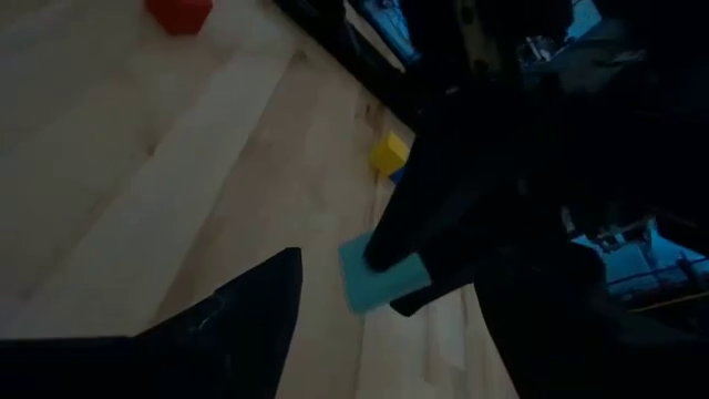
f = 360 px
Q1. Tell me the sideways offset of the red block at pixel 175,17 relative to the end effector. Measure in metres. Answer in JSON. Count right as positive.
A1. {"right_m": -0.153}

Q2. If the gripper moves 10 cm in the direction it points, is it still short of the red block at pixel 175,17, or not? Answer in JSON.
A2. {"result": true}

